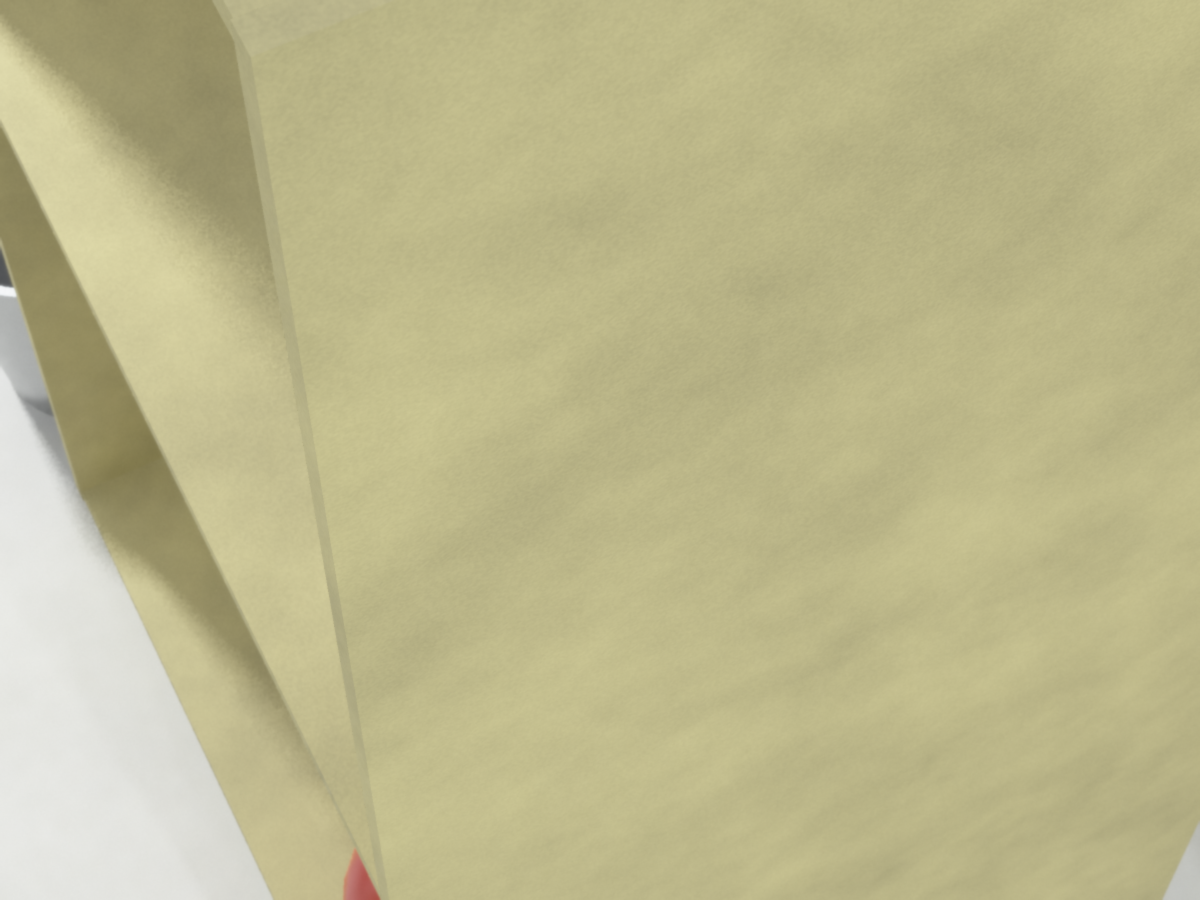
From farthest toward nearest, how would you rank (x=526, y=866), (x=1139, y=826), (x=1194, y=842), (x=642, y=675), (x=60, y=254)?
1. (x=1194, y=842)
2. (x=60, y=254)
3. (x=1139, y=826)
4. (x=526, y=866)
5. (x=642, y=675)

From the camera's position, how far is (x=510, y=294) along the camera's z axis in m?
0.465

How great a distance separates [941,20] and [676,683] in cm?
20.6

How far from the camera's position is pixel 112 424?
1048 millimetres

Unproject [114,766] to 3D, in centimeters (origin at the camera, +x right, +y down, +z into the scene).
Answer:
(-16.3, 10.6, 103.4)

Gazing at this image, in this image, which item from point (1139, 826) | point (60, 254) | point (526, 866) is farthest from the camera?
point (60, 254)

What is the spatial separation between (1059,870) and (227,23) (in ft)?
1.819

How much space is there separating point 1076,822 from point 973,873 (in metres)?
0.033

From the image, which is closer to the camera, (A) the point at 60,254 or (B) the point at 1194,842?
(A) the point at 60,254

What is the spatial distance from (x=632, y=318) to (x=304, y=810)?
21.95 inches

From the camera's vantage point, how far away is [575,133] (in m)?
0.436

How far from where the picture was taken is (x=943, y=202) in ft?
1.663

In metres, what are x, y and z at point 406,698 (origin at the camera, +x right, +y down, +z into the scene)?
(-0.036, 0.046, 0.571)

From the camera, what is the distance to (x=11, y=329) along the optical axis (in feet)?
3.363

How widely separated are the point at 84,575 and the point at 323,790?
12.0 cm

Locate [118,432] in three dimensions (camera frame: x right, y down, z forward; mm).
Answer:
(-165, -6, 1055)

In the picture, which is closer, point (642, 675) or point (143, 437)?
point (642, 675)

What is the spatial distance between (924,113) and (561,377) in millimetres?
72

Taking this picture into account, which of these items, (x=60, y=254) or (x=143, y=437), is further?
(x=143, y=437)

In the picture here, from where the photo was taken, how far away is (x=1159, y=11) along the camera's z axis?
488 millimetres

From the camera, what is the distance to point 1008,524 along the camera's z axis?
0.642m

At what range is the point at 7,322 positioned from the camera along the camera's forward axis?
102.0 centimetres

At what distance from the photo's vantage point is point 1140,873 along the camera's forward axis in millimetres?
935
